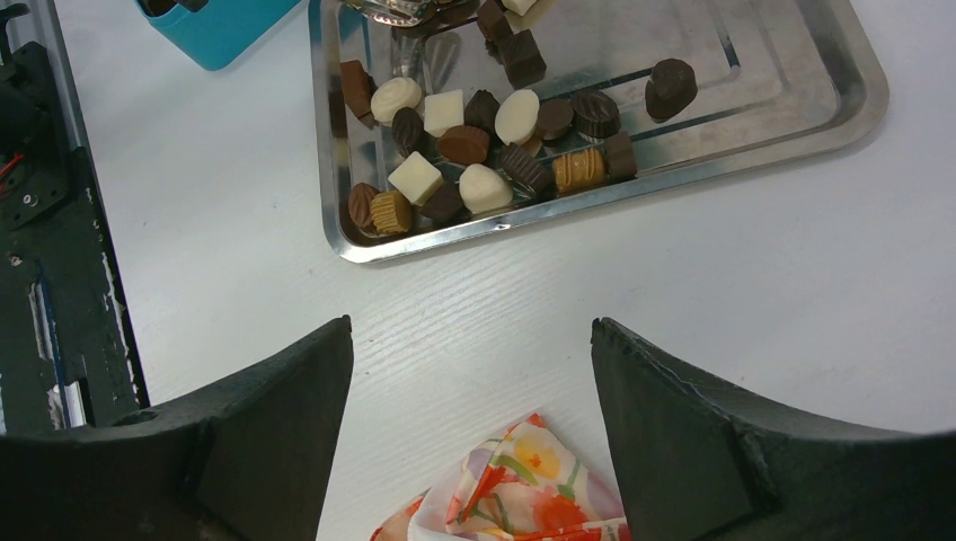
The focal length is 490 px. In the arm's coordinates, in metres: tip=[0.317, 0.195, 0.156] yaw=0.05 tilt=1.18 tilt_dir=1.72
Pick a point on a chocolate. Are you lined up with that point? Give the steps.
Chocolate: pixel (595, 107)
Where the gripper would land if lowered vertically: (530, 368)
Gap right in the image ≈ 0.048 m
Gap up in the image ≈ 0.158 m
Image right, in the arm's axes = (cos(yaw), sin(yaw)) = (cos(0.05), sin(0.05)) = (0.999, 0.050)
Image up, in the arm's axes = (-sin(yaw), cos(yaw)) = (-0.050, 0.999)
Move = gap right × image right + gap up × image up = 0.048 × (0.999, 0.050) + 0.158 × (-0.050, 0.999) = (0.040, 0.160) m
Target = tip + move = (0.317, 0.195) + (0.040, 0.160) = (0.357, 0.355) m
Distance to move = √(0.040² + 0.160²) = 0.165 m
Lined up (within 0.02 m)? 0.165 ≥ 0.02, so no
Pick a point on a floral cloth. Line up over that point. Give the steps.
Floral cloth: pixel (529, 496)
Where the gripper would land if lowered vertically: (530, 368)
Gap right in the image ≈ -0.001 m
Gap up in the image ≈ -0.068 m
Image right, in the arm's axes = (cos(yaw), sin(yaw)) = (cos(0.05), sin(0.05)) = (0.999, 0.050)
Image up, in the arm's axes = (-sin(yaw), cos(yaw)) = (-0.050, 0.999)
Move = gap right × image right + gap up × image up = -0.001 × (0.999, 0.050) + (-0.068) × (-0.050, 0.999) = (0.002, -0.068) m
Target = tip + move = (0.317, 0.195) + (0.002, -0.068) = (0.319, 0.127) m
Distance to move = √(0.002² + (-0.068)²) = 0.068 m
Already lined up (within 0.02 m)? 0.068 ≥ 0.02, so no
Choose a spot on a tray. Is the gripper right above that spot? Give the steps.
Tray: pixel (791, 100)
Where the gripper would land if lowered vertically: (530, 368)
Gap right in the image ≈ 0.162 m
Gap up in the image ≈ 0.153 m
Image right, in the arm's axes = (cos(yaw), sin(yaw)) = (cos(0.05), sin(0.05)) = (0.999, 0.050)
Image up, in the arm's axes = (-sin(yaw), cos(yaw)) = (-0.050, 0.999)
Move = gap right × image right + gap up × image up = 0.162 × (0.999, 0.050) + 0.153 × (-0.050, 0.999) = (0.154, 0.161) m
Target = tip + move = (0.317, 0.195) + (0.154, 0.161) = (0.471, 0.356) m
Distance to move = √(0.154² + 0.161²) = 0.223 m
Lined up (within 0.02 m)? 0.223 ≥ 0.02, so no
